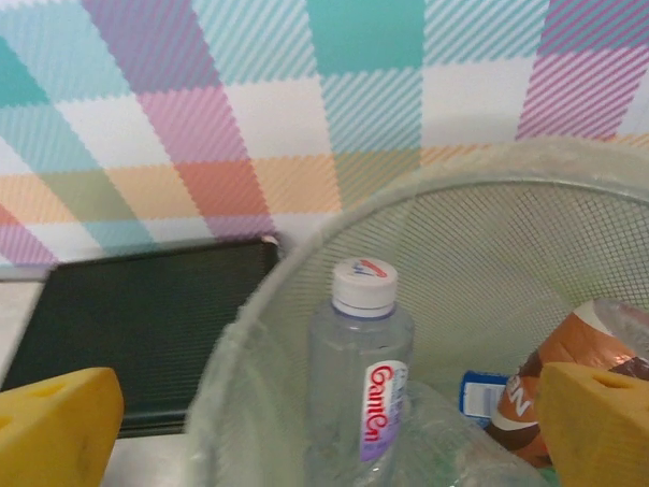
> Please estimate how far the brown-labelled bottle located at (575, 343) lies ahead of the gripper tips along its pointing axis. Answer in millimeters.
104 millimeters.
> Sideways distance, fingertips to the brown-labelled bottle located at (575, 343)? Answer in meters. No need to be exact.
0.13 meters to the right.
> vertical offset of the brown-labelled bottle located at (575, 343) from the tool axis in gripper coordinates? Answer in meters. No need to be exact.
0.08 meters down.
